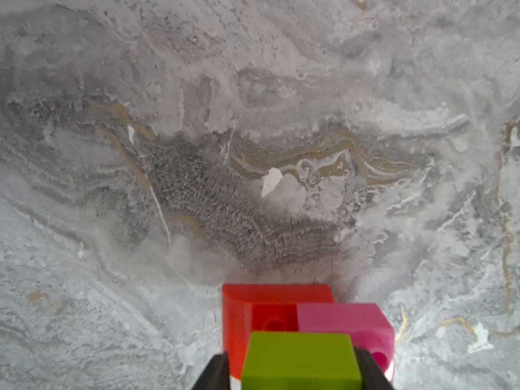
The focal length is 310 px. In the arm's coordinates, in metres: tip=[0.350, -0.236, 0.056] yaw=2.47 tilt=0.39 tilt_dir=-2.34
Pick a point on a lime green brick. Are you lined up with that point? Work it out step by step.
Lime green brick: at (302, 375)
Going straight down, the gripper lands at: (289, 365)
Error right in the picture ~ 0.001 m
Error up in the picture ~ 0.013 m (measured in the arm's xy plane; from this camera angle, the point appears below the landing spot)
Picture right, in the arm's axes = (cos(yaw), sin(yaw)) = (cos(2.47), sin(2.47)) = (-0.783, 0.622)
Picture up, in the arm's axes = (-sin(yaw), cos(yaw)) = (-0.622, -0.783)
Move = error right * picture right + error up * picture up = 0.001 * (-0.783, 0.622) + 0.013 * (-0.622, -0.783) = (-0.009, -0.010) m
Target = tip + move = (0.350, -0.236) + (-0.009, -0.010) = (0.341, -0.246) m
Length of the move = sqrt((-0.009)**2 + (-0.010)**2) = 0.013 m
Lined up (within 0.02 m)? 0.013 < 0.02, so yes
